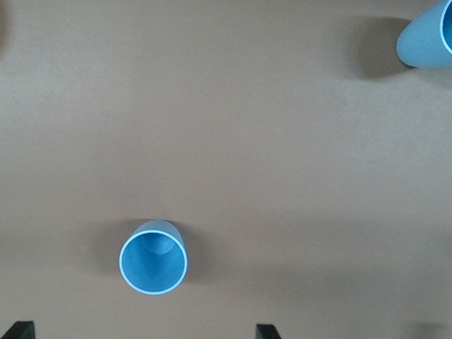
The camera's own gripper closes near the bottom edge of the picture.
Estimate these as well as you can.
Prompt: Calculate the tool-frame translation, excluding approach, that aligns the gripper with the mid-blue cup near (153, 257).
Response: 0.6 inches to the left; 2.6 inches down

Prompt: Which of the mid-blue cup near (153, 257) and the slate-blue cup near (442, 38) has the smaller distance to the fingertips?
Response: The mid-blue cup

